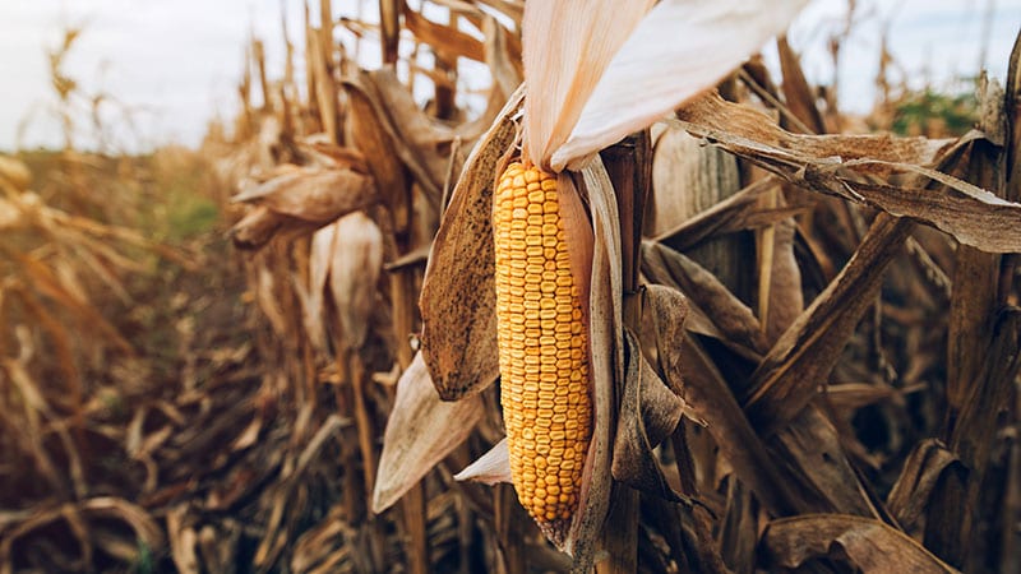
### what is distance of the withered leaf at pixel (467, 276) to the camera
I need it in cm.
49.5

### Where along the depth axis is the corn cob at pixel (541, 346), counting from the camera, in cm?
41.3

### Please report the distance between the lens and the point at (735, 218). I need it in cm.
57.0

### depth of the point at (631, 394)
I need it in cm.
41.8

### closer one? the point at (417, 419) / the point at (580, 70)
point at (580, 70)

### distance the withered leaf at pixel (467, 276) and the corn cob at pixel (541, 346)
I need it in cm.
9.9

